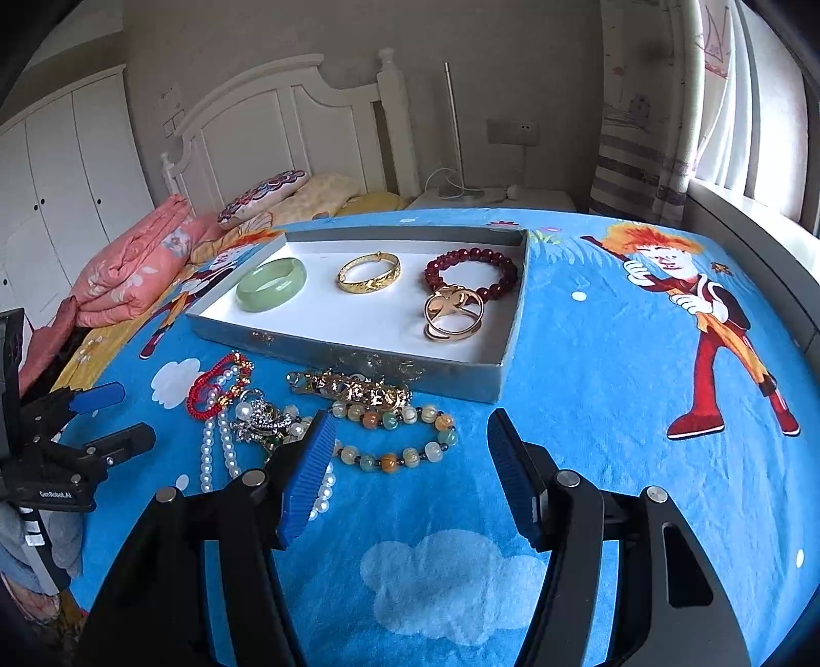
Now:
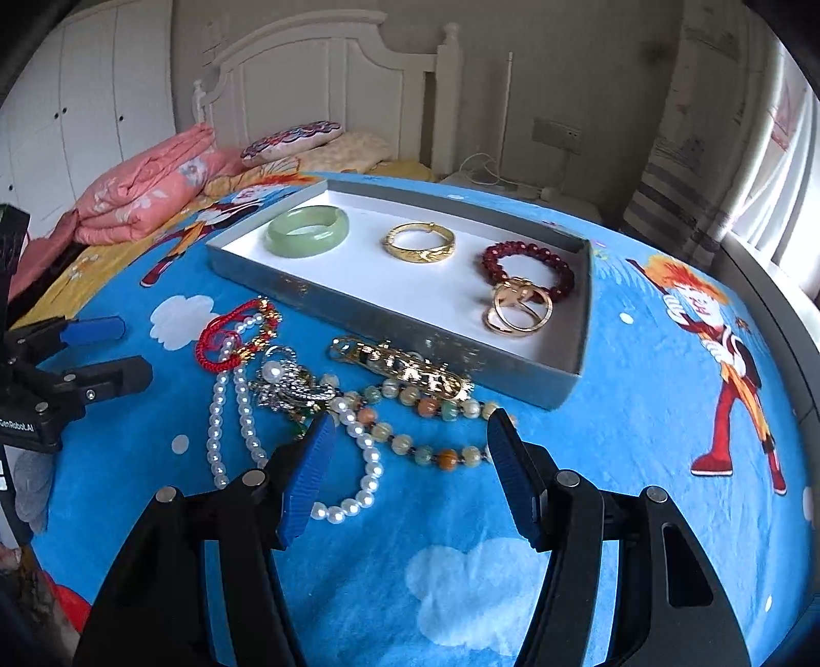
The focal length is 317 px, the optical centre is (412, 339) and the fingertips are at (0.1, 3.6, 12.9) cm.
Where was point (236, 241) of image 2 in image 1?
[210, 307]
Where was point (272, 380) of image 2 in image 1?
[244, 418]
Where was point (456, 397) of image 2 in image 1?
[394, 406]
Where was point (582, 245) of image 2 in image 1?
[521, 236]
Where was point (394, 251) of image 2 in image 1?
[345, 287]
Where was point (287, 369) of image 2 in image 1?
[255, 406]
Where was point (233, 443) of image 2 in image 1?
[220, 474]
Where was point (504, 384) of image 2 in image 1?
[444, 386]
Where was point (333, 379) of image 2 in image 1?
[293, 409]
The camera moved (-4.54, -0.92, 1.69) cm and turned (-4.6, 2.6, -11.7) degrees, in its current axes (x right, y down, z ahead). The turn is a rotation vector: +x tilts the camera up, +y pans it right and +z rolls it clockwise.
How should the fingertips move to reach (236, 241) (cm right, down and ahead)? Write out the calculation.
Same point in image 1: (210, 307)
Lens distortion: too large to triangulate
Depth by eye ≈ 24.8 cm
Right of the camera ≈ -16.2 cm
Down from the camera ≈ -8.9 cm
From the fingertips = (right, down, depth) - fingertips = (-16.2, -8.9, 24.8) - (0.1, 3.6, 12.9) = (-16.3, -12.5, 11.9) cm
Between the fingers? no
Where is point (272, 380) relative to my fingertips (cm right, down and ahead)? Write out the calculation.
Same point in image 1: (244, 418)
Lens distortion: too large to triangulate
Depth by eye ≈ 15.1 cm
Right of the camera ≈ -7.2 cm
Down from the camera ≈ 2.1 cm
From the fingertips = (right, down, depth) - fingertips = (-7.2, 2.1, 15.1) - (0.1, 3.6, 12.9) = (-7.3, -1.5, 2.2) cm
Between the fingers? no
